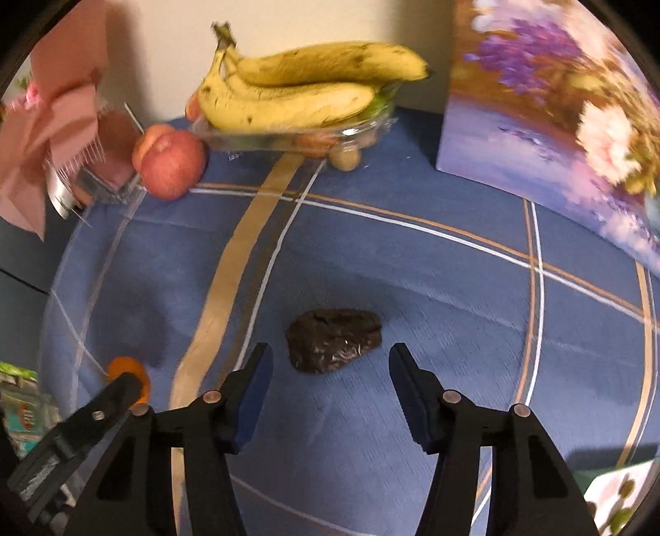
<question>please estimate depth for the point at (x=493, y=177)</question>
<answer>About 7 inches</answer>
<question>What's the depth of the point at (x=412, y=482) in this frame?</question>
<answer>About 5 inches</answer>
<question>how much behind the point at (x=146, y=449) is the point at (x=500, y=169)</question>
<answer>About 4 inches</answer>
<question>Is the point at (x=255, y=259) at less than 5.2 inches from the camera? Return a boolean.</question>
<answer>False</answer>
